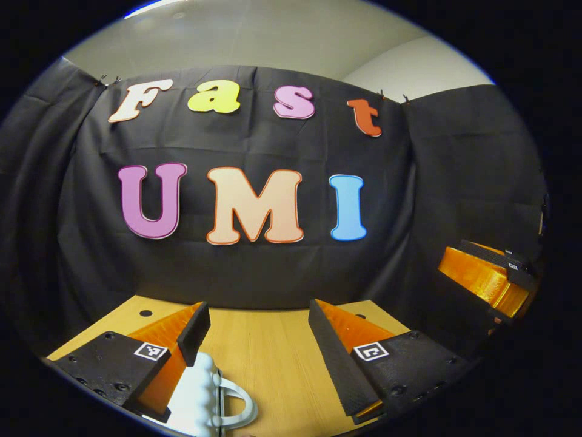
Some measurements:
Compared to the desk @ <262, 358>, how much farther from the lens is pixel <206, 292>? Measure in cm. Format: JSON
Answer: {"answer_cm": 24.5}
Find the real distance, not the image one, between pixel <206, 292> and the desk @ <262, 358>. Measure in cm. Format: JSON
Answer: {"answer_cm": 37.1}
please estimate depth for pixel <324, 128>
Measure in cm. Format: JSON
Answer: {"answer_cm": 68.5}
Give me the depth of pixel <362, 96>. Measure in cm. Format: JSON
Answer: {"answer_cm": 72.0}
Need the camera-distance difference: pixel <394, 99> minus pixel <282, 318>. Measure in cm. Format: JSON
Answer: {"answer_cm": 12.3}
